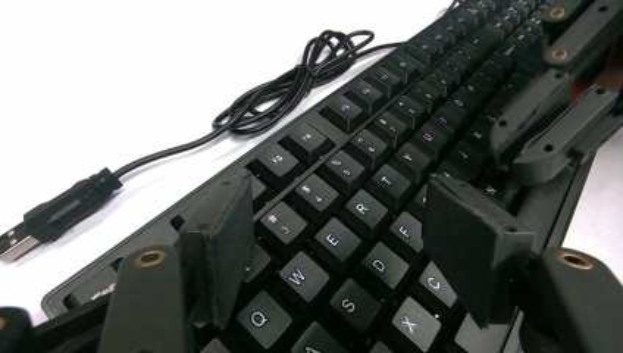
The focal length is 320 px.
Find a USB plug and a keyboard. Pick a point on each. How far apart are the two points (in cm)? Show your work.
USB plug: pixel (58, 215), depth ≈ 12.2 cm
Keyboard: pixel (347, 290), depth ≈ 11.0 cm
Difference across the image ≈ 11.3 cm
Depth difference = 12.2 - 11.0 = 1.2 cm
Straight-line distance = √(difference across the image² + depth difference²) = √(11.3² + 1.2²) = 11.4 cm
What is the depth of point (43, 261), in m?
0.12
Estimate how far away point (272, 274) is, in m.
0.11
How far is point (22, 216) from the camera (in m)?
0.13
